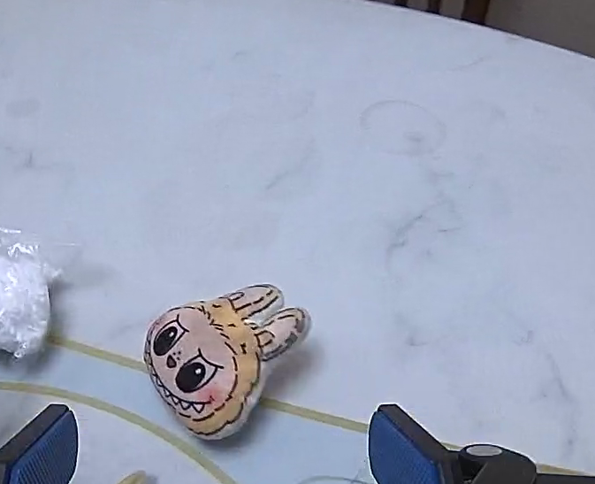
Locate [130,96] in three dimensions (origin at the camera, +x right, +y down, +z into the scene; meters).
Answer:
(-0.091, -0.081, 0.351)

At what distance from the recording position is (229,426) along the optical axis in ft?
0.681

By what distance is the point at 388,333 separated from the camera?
255 mm

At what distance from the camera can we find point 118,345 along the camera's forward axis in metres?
0.246

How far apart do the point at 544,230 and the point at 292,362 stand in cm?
13.7

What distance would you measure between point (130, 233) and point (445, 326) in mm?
140

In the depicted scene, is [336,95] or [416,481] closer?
[416,481]

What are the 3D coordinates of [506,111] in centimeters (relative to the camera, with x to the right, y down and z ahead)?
(11.7, -7.2, 35.2)

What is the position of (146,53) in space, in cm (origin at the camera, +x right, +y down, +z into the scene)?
(-8.9, -11.4, 37.9)

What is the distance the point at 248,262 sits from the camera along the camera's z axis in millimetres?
277

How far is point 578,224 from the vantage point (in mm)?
298

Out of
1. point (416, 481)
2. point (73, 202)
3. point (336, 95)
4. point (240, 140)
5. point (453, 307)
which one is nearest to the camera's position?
point (416, 481)

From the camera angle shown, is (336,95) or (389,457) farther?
(336,95)

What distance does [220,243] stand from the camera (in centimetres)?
28.2

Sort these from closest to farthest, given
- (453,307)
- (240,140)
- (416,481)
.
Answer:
(416,481), (453,307), (240,140)

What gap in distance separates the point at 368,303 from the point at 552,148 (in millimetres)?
148

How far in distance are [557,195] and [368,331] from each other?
13.0cm

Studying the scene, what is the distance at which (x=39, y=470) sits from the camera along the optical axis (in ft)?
0.325

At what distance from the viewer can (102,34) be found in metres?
0.396

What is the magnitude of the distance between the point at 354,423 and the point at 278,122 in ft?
0.555

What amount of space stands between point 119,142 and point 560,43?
38.33 inches

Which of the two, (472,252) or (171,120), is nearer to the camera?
(472,252)

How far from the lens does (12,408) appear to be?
0.738 feet
